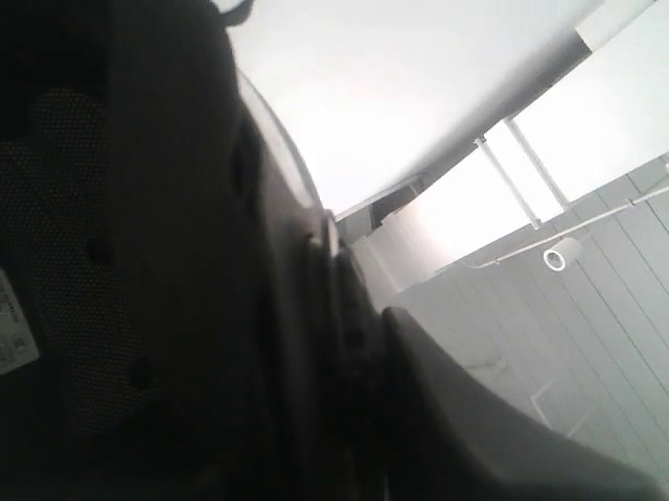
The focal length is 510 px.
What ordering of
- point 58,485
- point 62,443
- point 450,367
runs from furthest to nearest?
point 62,443
point 450,367
point 58,485

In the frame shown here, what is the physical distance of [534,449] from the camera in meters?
0.062

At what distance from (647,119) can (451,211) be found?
1371 millimetres

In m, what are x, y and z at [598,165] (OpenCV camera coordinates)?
(1.486, -0.346, 2.903)

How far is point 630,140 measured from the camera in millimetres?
2656

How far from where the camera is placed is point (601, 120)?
2744mm

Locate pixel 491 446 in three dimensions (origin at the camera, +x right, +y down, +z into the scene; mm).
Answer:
(19, 27, 63)

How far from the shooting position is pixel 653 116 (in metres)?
2.488

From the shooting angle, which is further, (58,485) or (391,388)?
(391,388)

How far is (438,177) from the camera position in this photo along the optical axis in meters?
3.611

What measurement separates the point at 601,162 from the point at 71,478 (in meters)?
3.223

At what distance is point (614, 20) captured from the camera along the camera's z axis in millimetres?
2565

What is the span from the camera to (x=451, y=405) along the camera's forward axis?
0.075 m

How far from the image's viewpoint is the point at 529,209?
342.1 cm

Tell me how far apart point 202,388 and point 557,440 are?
0.049 m

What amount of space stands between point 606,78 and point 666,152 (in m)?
0.465

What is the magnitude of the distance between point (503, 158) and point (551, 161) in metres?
0.328

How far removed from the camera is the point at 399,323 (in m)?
0.107

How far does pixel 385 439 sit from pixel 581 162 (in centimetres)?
323.5

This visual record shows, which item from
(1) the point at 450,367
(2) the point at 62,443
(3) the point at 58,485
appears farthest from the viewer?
(2) the point at 62,443

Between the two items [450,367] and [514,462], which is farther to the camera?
[450,367]

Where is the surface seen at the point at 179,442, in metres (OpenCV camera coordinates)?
(-0.019, 0.026, 0.063)
